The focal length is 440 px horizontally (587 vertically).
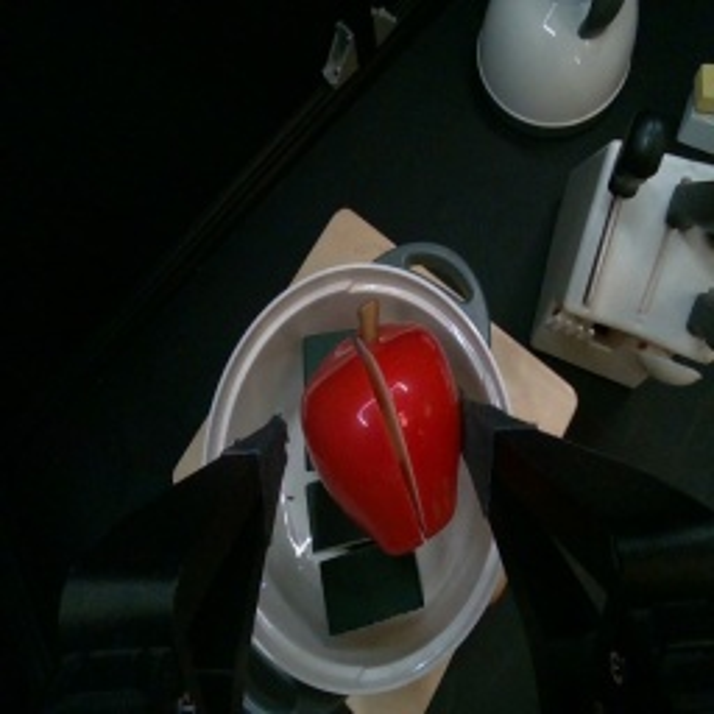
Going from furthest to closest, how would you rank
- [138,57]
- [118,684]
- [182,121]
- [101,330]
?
[101,330]
[182,121]
[138,57]
[118,684]

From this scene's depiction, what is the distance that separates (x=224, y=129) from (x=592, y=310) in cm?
28.8

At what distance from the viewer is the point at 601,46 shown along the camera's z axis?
311 mm

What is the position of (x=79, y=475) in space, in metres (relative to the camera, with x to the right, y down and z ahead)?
(-0.226, 0.072, 0.360)

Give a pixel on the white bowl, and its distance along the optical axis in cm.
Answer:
(280,336), 18.9 cm

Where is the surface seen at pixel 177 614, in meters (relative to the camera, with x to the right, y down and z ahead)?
(-0.029, 0.032, 0.073)

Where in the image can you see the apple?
(389,436)

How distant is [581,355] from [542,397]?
0.108 m

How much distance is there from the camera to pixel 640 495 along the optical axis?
80 millimetres

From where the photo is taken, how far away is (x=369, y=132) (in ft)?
1.271

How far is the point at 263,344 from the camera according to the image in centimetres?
18.5

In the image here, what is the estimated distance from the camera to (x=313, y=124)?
15.28 inches

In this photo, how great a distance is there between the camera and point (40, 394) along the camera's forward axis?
1.227 feet

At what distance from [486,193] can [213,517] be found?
0.326 meters

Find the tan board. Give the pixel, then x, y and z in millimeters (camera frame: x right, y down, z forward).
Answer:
(341, 238), at (-4, -51, 243)

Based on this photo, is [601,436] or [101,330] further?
[101,330]

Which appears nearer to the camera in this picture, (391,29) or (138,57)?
(138,57)

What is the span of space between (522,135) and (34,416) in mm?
455

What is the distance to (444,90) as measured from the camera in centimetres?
38.4

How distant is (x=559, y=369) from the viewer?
0.311 metres
